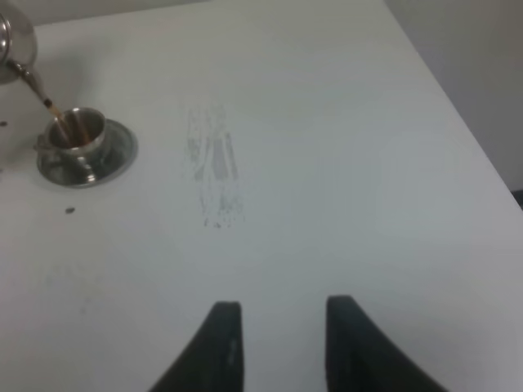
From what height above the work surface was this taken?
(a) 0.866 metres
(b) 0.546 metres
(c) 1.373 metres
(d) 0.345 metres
(d)
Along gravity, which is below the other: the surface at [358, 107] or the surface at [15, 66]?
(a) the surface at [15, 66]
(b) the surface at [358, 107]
(b)
